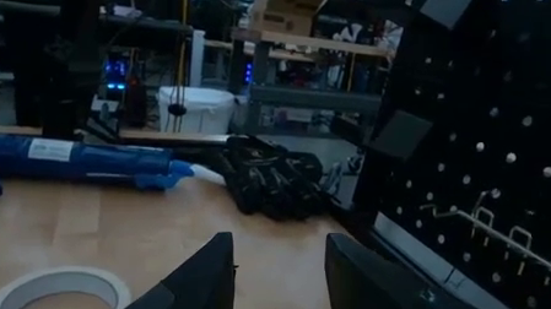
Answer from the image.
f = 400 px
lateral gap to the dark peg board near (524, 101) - Right: 8.7 in.
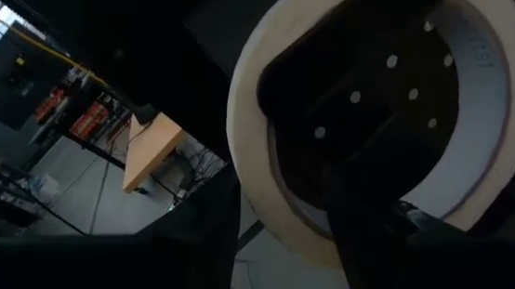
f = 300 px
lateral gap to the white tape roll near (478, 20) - Right: 2.4 in.
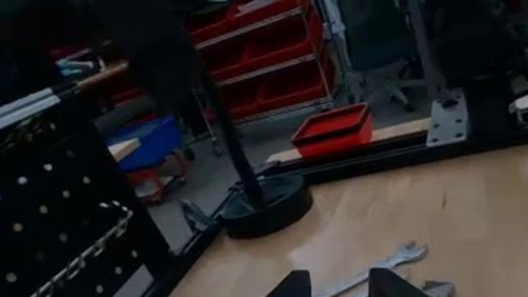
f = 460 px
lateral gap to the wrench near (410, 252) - Right: 3.8 in.
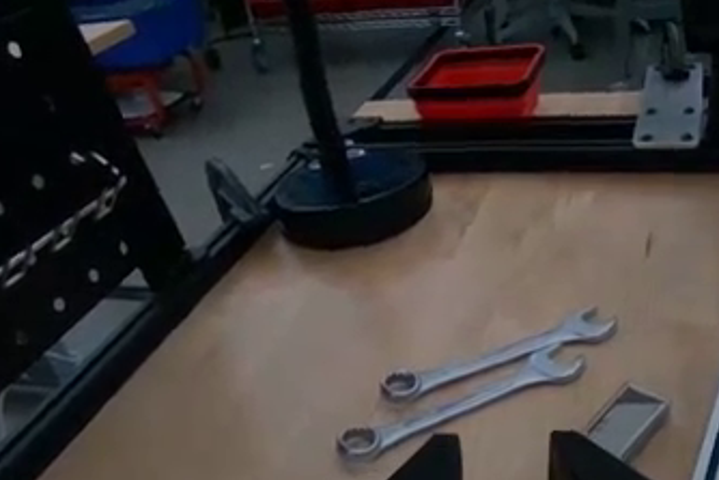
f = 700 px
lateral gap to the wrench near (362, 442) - Left: 2.0 in.
